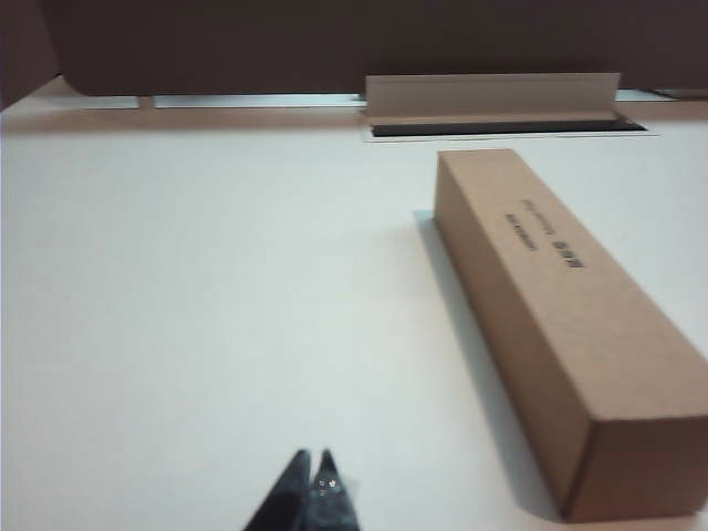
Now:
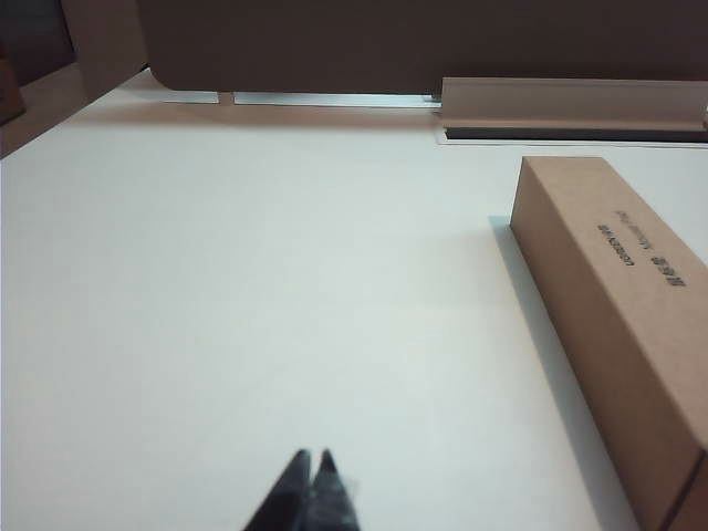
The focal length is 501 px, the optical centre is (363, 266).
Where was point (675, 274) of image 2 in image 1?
[574, 257]
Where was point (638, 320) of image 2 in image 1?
[539, 302]
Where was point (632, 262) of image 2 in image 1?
[535, 248]
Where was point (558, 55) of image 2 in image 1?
[475, 52]
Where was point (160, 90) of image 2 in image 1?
[76, 97]
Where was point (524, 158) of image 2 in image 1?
[440, 153]
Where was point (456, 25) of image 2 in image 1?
[375, 24]
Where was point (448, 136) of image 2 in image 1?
[374, 134]
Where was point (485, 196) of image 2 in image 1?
[409, 191]
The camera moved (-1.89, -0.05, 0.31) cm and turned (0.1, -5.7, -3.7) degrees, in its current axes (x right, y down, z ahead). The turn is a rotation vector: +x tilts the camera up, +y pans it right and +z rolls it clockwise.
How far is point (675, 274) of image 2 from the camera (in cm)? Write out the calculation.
In image 1: (574, 257)
Lens distortion: small
Corrected for the turn = (574, 257) rotated by (-0.1, 5.7, 3.7) degrees = (636, 273)
Parallax in x = 636 - 675 = -39 px
Pixels from centre = 636 - 363 = 273 px
Depth = (focal length × move right - pixels from centre × move ahead) / parallax = (501 × (-1.89) - 273 × 0.31) / (-39) = (-946.89 - 84.63) / (-39) = -1031.52 / (-39) = 26.4 cm
